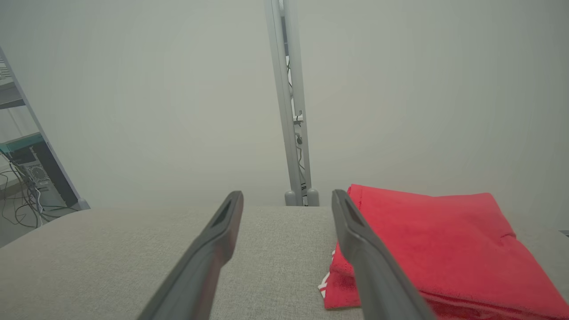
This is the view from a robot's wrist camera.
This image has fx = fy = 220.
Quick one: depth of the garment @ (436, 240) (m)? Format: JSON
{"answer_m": 0.22}

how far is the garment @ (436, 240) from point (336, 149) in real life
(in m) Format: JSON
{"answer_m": 0.44}

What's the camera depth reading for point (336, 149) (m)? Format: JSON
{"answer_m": 0.65}

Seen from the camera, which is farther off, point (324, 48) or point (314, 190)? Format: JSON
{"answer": "point (314, 190)"}

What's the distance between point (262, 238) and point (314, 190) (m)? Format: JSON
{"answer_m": 0.40}

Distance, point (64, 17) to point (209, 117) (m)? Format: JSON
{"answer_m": 0.51}

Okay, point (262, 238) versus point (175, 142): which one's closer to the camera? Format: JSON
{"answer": "point (262, 238)"}

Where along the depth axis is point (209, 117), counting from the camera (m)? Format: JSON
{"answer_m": 0.67}

